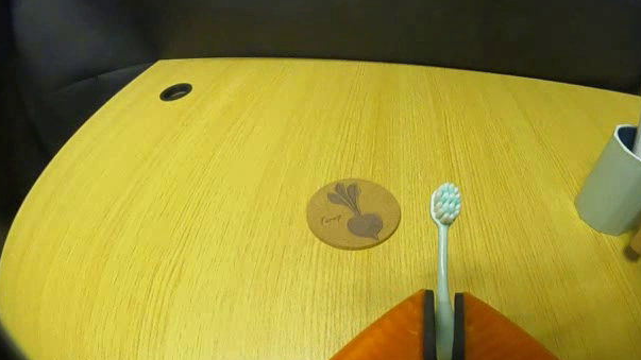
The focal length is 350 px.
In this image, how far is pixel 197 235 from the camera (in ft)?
0.904

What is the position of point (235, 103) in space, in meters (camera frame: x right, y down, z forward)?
(-0.119, -0.109, 0.436)

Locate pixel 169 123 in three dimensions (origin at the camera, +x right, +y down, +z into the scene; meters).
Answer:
(-0.203, -0.075, 0.409)

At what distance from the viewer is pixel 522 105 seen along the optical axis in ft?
1.353

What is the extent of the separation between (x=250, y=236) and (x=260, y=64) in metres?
0.370

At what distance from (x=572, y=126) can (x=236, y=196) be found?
1.407 feet

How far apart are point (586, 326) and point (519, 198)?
151 mm

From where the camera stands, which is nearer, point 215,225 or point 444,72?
point 215,225

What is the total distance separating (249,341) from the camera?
20.2 cm

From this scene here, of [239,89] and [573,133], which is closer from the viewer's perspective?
[573,133]

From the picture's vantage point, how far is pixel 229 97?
0.451 meters

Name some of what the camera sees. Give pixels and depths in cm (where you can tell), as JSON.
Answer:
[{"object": "coaster", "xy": [353, 213], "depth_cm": 27.9}, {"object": "cup", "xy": [622, 182], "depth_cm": 19.1}, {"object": "toothbrush", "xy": [443, 247]}]

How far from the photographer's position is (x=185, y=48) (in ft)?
1.820

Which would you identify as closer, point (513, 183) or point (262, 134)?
point (513, 183)

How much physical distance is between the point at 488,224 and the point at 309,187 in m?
0.161

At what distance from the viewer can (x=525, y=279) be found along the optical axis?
0.688 ft

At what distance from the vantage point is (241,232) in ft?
0.902

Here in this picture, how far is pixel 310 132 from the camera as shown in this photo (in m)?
0.379
